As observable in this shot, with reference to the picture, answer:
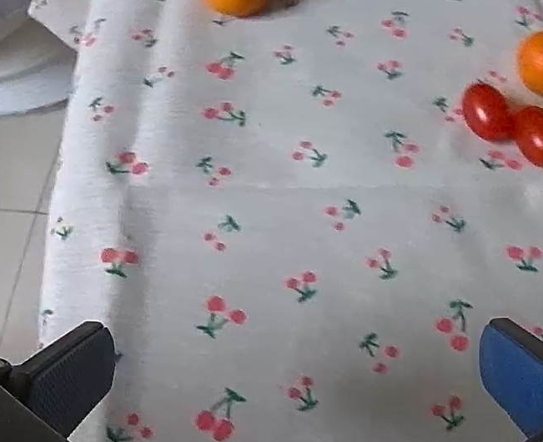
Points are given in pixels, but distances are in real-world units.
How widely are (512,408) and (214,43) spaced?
22.5 cm

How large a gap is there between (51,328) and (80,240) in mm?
37

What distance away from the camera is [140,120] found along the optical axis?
0.266m

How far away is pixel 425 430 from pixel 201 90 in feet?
0.562

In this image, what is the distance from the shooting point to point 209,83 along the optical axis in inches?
10.87

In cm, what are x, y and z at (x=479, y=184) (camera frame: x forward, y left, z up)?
(24.5, -8.5, 1.4)

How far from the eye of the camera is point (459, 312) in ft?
0.716

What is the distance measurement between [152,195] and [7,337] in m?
0.410

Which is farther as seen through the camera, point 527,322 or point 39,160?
point 39,160

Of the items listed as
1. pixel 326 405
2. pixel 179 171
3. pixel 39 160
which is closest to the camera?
pixel 326 405

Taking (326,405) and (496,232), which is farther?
(496,232)

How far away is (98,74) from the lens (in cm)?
28.1

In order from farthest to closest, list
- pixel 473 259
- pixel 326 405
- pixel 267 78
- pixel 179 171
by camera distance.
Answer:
pixel 267 78 > pixel 179 171 > pixel 473 259 > pixel 326 405

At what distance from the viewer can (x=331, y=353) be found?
212mm

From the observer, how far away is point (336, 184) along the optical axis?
24.7cm

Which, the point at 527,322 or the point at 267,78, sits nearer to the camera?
the point at 527,322

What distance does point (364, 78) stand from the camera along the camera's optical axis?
0.907 ft

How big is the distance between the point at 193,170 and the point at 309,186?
0.048 metres

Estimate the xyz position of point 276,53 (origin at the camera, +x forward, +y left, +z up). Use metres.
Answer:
(0.286, -0.002, 0.078)

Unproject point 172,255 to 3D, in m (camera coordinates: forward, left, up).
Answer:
(0.232, 0.037, -0.013)

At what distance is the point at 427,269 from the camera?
22.8cm

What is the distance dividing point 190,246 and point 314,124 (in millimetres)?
76

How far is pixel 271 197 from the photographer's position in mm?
245
